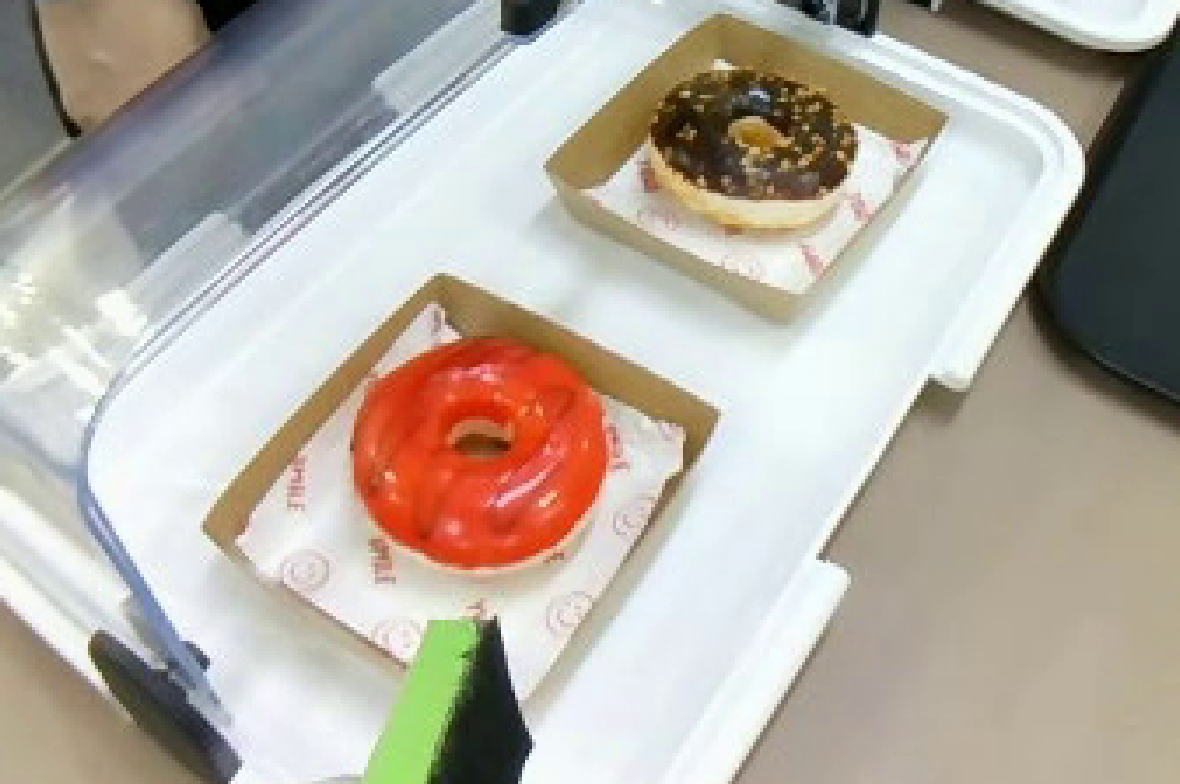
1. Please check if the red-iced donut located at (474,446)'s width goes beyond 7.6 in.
no
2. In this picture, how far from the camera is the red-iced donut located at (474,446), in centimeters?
about 44.1 cm
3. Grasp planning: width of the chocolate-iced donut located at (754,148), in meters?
about 0.089 m
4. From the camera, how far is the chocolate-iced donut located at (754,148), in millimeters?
about 561 mm
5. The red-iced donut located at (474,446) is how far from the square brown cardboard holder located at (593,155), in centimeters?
about 16.5 cm
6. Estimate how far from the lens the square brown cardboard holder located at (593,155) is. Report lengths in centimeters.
about 56.0 cm
